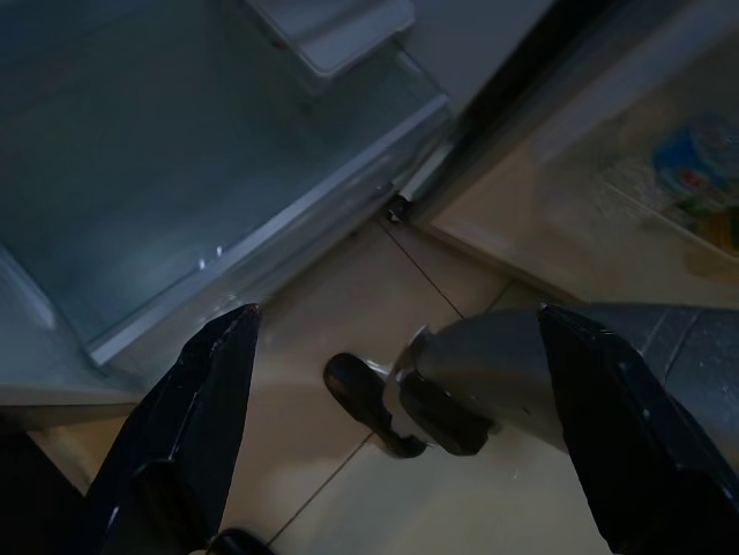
Report the depth value at the surface at (179, 364).
Answer: About 0.082 m
I'm wondering how far the surface at (609, 163) is from the surface at (521, 207).
Answer: About 0.128 m
At what distance from the camera does the surface at (137, 475) appear?
Answer: About 0.064 m
